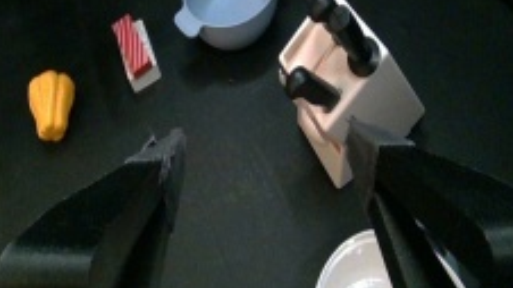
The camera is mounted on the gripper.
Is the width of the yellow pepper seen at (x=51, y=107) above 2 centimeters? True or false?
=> true
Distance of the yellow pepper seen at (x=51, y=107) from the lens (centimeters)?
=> approx. 40.1 centimeters
